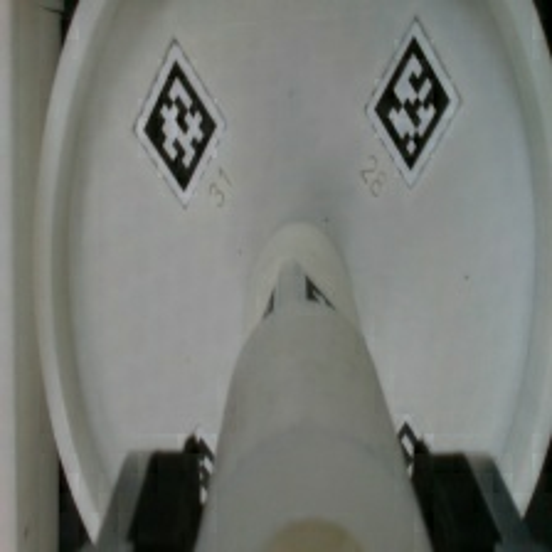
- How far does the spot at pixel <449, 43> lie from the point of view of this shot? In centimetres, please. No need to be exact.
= 14
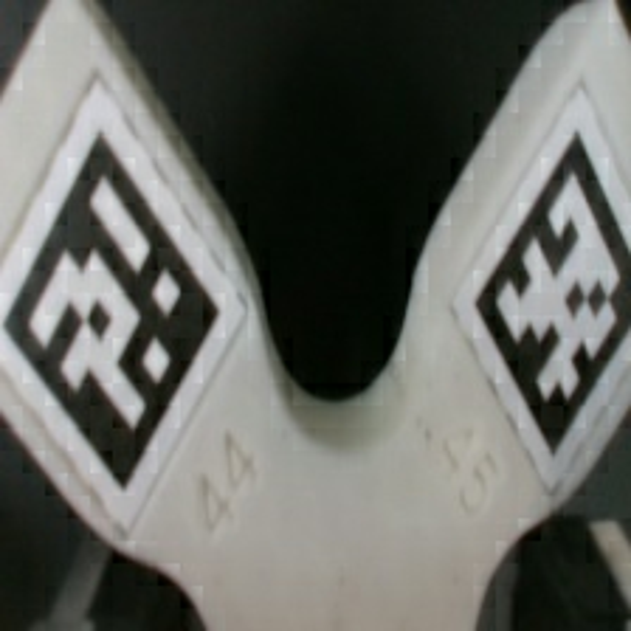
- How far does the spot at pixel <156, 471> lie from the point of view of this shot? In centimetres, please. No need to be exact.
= 6
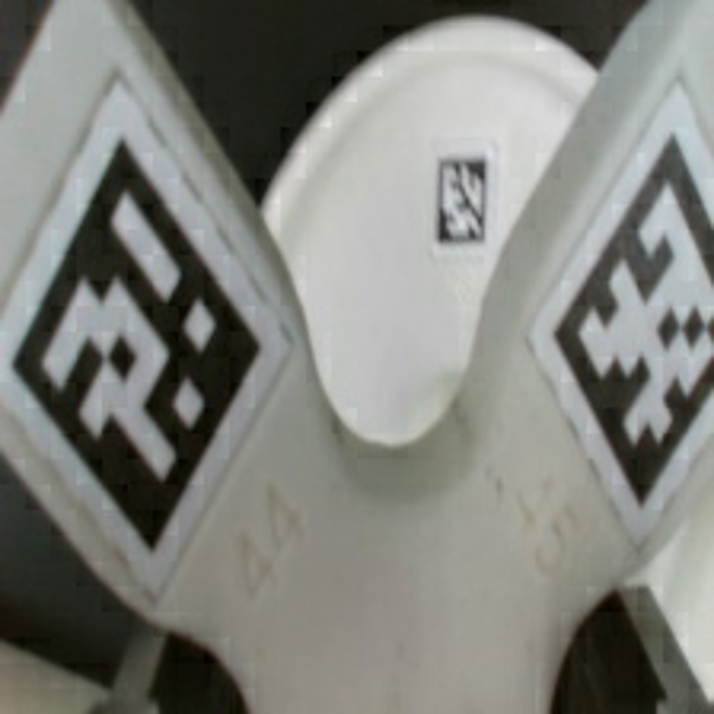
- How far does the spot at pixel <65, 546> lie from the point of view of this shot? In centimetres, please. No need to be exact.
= 21
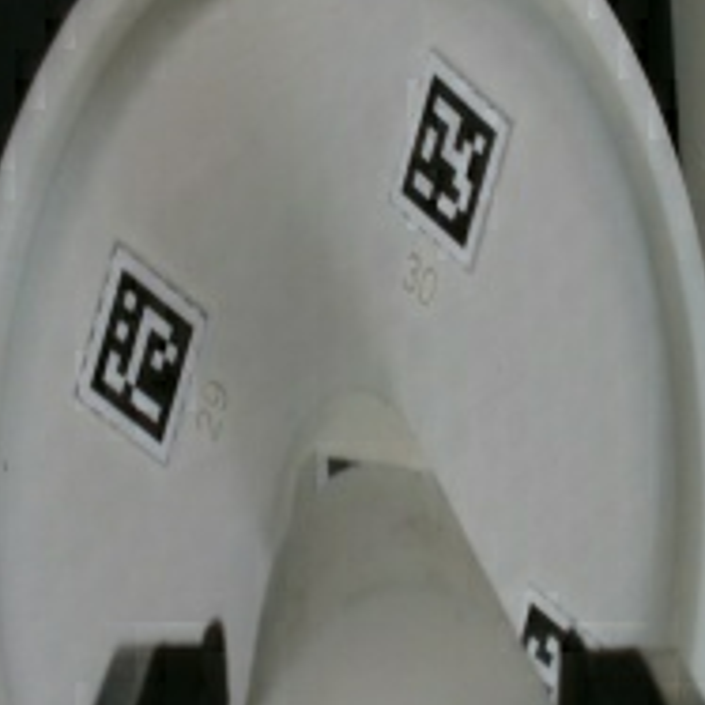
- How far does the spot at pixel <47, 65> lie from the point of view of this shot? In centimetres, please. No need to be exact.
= 14
